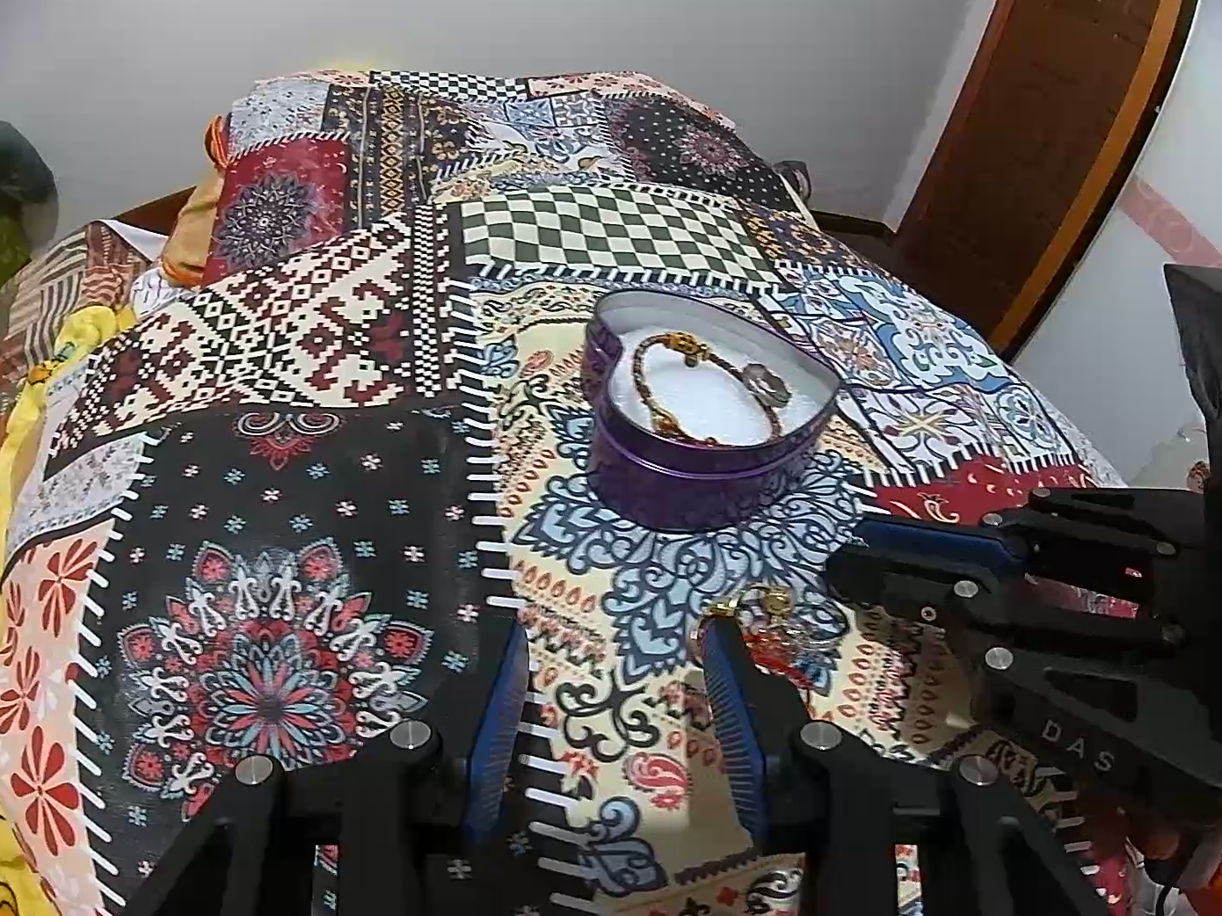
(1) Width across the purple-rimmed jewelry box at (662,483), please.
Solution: The purple-rimmed jewelry box at (662,483): about 8.9cm.
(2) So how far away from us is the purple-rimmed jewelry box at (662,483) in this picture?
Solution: Roughly 15.8cm from the viewpoint.
